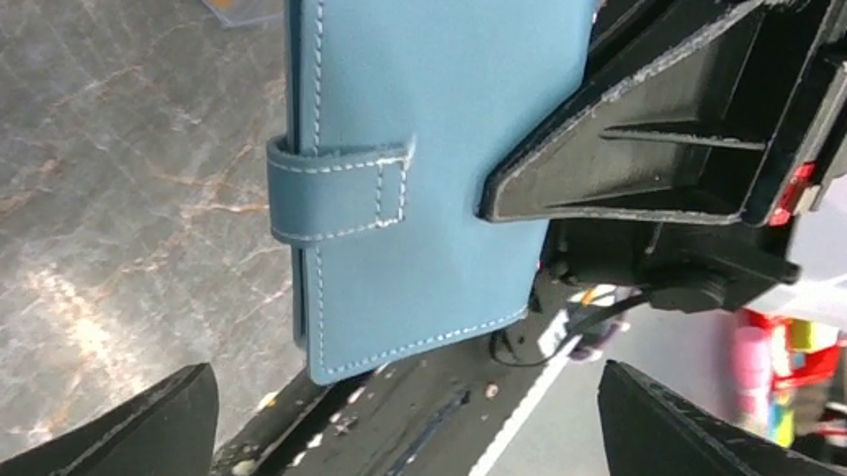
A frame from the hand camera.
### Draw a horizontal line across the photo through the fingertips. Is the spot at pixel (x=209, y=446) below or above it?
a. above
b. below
b

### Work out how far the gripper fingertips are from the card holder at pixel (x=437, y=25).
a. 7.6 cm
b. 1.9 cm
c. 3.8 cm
a

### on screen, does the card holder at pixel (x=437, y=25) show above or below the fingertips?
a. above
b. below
a

